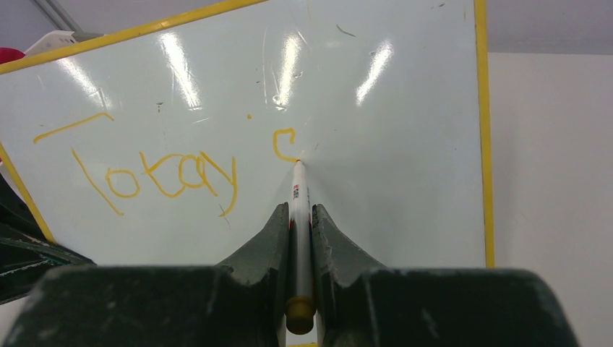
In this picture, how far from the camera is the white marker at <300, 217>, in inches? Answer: around 5.3 inches
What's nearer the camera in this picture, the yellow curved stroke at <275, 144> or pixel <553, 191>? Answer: the yellow curved stroke at <275, 144>
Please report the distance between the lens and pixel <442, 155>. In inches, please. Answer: around 7.7 inches
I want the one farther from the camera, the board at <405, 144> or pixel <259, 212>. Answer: pixel <259, 212>
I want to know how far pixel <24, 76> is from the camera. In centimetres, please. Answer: around 21.5 centimetres
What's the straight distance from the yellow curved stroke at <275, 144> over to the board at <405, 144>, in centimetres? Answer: around 8.5 centimetres
